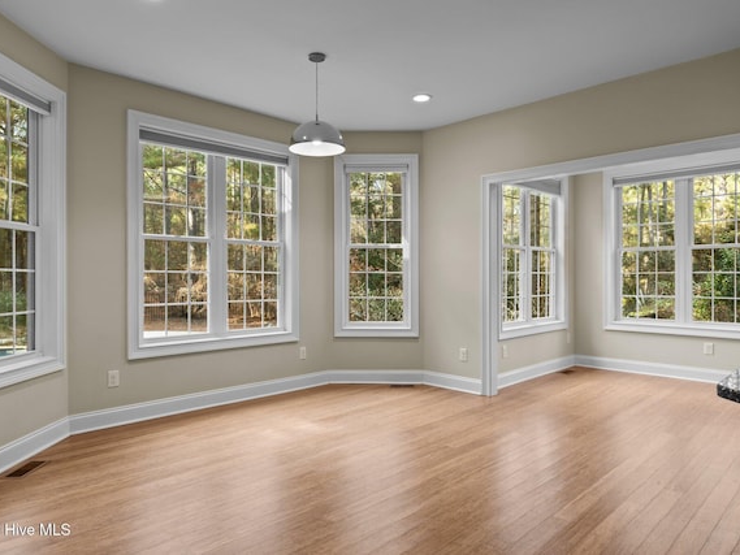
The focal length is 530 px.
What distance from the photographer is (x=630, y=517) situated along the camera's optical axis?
2632 mm

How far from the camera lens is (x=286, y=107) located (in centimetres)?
498

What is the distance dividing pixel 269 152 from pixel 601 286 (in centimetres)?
454

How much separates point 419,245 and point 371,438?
2.55 m

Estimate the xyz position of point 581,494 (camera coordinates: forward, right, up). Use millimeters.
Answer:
(2913, 1162, -1190)

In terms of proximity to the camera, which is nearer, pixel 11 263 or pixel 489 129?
pixel 11 263

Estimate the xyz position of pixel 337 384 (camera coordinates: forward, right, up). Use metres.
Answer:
(5.79, -0.36, -1.16)

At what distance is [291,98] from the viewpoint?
4.72 m

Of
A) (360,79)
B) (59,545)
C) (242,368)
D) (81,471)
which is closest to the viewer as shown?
(59,545)

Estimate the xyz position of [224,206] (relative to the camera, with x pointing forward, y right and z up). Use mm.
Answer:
(4999, -1374, 675)

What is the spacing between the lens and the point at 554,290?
6990 millimetres

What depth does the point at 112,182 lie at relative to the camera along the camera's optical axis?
13.8 feet

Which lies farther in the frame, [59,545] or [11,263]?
[11,263]

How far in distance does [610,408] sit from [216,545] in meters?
3.76

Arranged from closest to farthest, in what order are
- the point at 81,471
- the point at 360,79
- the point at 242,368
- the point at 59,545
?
the point at 59,545 < the point at 81,471 < the point at 360,79 < the point at 242,368

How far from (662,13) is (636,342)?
4.41 metres

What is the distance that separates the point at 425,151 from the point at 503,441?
3242 mm

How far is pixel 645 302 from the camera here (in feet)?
21.9

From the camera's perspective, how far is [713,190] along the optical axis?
6152 millimetres

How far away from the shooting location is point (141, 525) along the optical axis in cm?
256

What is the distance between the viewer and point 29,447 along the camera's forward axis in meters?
3.52

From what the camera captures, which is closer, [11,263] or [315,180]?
[11,263]

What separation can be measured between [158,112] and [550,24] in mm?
3140
